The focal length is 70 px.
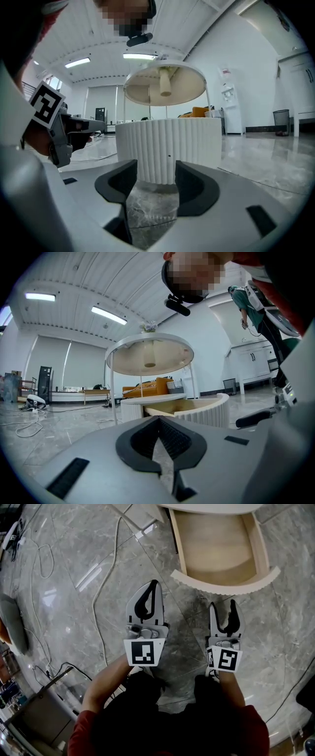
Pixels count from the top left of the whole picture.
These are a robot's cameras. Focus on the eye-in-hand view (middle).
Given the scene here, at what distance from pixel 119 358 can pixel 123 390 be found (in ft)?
7.78

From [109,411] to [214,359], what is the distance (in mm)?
2272

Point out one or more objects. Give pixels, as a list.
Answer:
- open drawer (200, 408)

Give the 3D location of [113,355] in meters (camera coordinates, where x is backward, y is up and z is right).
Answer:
(-0.303, 0.107, -0.205)

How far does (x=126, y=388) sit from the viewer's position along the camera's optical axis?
2.51 metres

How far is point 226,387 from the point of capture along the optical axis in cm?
103.4

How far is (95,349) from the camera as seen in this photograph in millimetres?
2549

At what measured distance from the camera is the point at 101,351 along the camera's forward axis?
2.75m

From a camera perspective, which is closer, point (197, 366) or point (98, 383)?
point (197, 366)

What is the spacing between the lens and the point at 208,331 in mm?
1498

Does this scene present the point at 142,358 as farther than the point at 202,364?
No

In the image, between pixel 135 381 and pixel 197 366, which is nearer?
pixel 197 366

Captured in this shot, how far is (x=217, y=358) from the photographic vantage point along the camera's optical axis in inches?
54.91

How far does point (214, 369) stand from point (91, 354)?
4245mm

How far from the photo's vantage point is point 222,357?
1.32 metres

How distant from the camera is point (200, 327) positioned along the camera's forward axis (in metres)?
1.60

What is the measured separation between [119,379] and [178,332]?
3035 mm

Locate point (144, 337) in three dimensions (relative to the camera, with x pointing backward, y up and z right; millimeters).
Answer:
(-250, 152, -49)
